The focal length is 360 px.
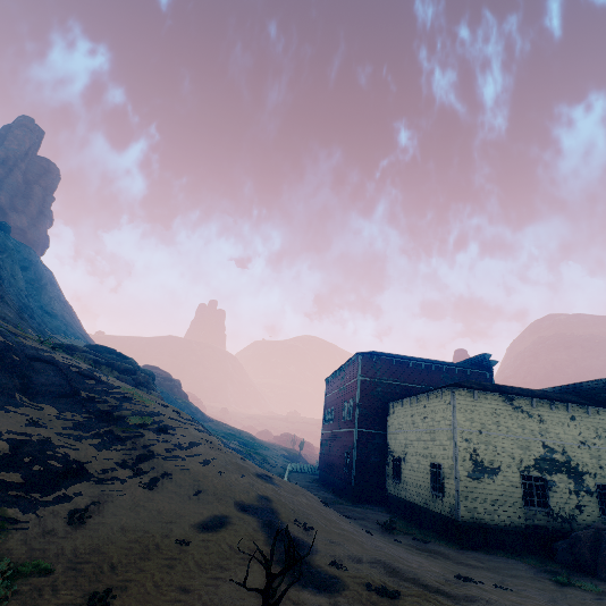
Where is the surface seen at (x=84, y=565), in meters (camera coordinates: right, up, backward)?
(-5.14, -6.18, -8.95)

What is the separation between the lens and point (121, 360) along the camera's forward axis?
1509 inches

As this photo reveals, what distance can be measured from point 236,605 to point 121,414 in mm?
12728

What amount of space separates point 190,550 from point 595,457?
2008 cm

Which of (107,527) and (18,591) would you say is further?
(107,527)

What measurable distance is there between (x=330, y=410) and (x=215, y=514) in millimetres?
28662

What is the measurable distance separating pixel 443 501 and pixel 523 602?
817 centimetres

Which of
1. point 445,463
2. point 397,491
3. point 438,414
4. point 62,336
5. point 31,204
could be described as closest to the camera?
point 445,463

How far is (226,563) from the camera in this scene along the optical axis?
32.7 feet

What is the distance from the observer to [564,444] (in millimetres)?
18877

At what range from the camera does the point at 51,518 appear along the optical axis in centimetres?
1077

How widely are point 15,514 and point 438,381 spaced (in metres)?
28.5

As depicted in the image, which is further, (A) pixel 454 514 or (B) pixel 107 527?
(A) pixel 454 514

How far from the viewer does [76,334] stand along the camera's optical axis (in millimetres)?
64466

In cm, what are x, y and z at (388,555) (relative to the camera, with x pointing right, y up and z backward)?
(292, -851, -1261)

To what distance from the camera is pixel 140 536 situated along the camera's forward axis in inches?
421

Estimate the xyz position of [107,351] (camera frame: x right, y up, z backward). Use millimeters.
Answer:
(-19994, -4896, -37827)

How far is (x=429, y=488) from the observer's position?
66.2 feet

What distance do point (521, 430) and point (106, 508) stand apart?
18.8 metres

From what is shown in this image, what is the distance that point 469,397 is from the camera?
19.1 m

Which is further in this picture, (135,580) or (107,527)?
(107,527)

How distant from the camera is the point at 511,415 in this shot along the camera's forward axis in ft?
62.5

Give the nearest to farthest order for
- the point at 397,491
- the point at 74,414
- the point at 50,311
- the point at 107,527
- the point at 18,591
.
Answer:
the point at 18,591 → the point at 107,527 → the point at 74,414 → the point at 397,491 → the point at 50,311
